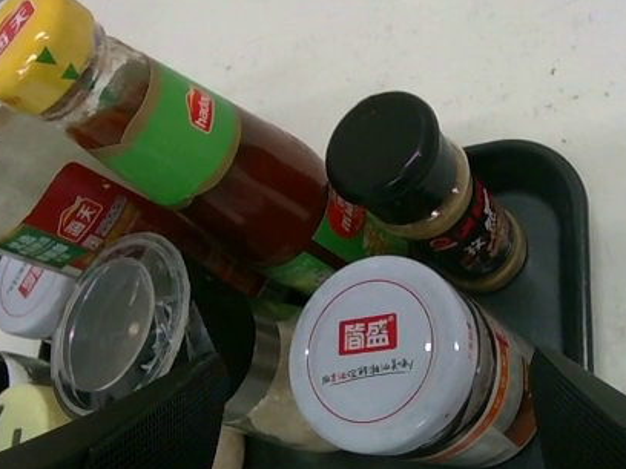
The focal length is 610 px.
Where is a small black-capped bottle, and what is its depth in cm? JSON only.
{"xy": [392, 164], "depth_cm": 19.0}
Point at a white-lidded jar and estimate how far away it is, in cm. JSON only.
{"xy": [402, 370], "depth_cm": 17.6}
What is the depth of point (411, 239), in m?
0.227
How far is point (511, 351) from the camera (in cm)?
21.1
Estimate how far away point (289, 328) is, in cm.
23.5
